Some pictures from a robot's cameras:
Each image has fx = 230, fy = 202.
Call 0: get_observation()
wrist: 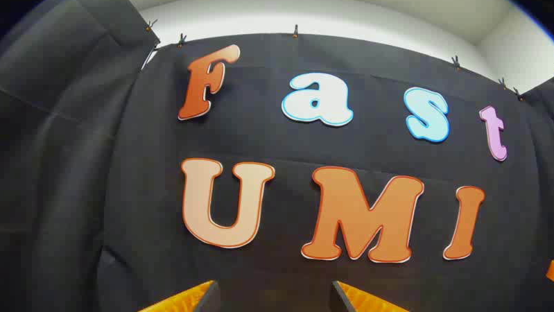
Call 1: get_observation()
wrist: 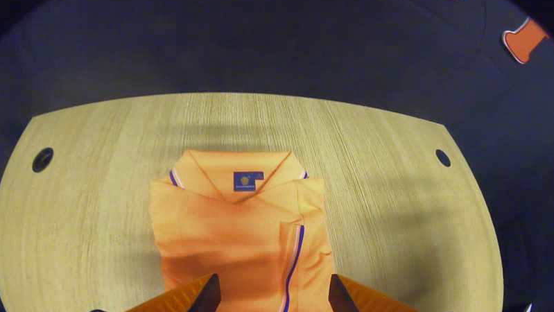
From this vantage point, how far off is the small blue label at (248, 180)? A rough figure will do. 290 mm
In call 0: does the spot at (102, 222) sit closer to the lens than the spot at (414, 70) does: yes
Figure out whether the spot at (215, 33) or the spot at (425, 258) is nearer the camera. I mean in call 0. the spot at (425, 258)
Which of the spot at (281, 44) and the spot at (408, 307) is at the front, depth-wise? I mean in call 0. the spot at (408, 307)
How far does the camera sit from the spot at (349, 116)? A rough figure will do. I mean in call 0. 704 mm
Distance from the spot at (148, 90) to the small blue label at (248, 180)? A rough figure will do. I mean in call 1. 271 mm
